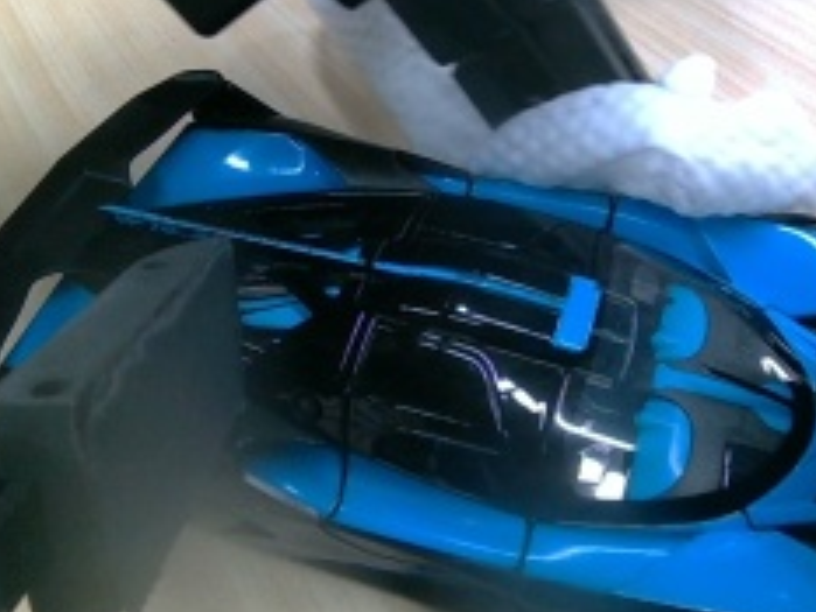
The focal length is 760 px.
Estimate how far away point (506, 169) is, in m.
0.124
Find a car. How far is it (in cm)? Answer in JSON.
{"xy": [534, 428], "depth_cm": 9.4}
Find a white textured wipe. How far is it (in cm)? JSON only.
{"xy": [656, 141], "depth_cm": 11.3}
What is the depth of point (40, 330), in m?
0.100
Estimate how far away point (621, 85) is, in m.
0.119
